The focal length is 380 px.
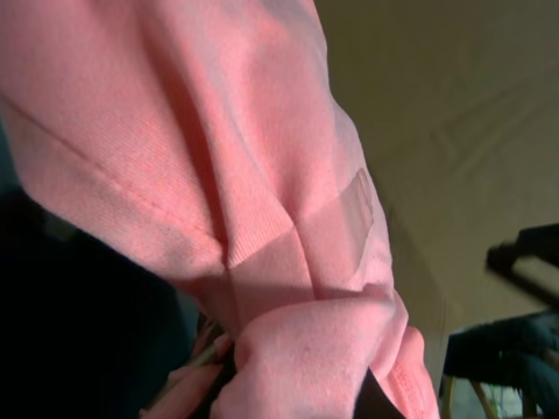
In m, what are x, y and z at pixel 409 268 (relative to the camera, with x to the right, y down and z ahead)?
(0.257, 0.117, 0.746)

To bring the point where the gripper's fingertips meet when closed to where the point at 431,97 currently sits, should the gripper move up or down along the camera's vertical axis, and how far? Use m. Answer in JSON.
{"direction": "up", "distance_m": 0.232}

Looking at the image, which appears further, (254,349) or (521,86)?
(521,86)

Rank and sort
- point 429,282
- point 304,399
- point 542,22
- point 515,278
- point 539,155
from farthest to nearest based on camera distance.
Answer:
point 429,282
point 539,155
point 542,22
point 515,278
point 304,399

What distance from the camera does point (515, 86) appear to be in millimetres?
607

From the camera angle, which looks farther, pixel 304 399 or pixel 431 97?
pixel 431 97

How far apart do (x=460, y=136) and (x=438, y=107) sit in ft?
0.216

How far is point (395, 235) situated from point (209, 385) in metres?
0.724

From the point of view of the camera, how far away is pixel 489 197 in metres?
0.690

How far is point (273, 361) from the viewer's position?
0.221 feet

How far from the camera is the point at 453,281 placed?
784 mm

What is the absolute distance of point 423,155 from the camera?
707 millimetres

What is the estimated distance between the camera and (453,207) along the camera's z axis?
0.722 m

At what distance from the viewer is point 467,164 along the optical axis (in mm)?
682

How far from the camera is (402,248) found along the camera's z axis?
749mm

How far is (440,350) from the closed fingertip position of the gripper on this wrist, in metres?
0.746

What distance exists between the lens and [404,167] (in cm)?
73.0

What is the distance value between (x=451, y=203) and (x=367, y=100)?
0.831 feet

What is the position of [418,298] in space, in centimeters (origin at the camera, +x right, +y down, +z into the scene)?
(27.0, 17.3, 73.1)

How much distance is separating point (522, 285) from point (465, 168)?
1.758 ft

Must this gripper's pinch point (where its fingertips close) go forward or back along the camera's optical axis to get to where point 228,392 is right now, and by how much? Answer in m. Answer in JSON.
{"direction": "back", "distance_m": 0.034}

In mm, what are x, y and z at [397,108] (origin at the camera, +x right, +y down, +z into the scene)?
(217, -185, 691)

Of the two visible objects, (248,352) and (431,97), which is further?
(431,97)

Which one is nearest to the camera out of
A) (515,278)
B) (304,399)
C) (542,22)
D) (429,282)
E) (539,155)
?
(304,399)

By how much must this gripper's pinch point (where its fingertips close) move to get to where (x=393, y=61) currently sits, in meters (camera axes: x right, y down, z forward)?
(0.199, -0.295, 0.566)

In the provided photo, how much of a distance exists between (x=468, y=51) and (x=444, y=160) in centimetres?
18.6

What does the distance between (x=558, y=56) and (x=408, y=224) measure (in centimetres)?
37.3
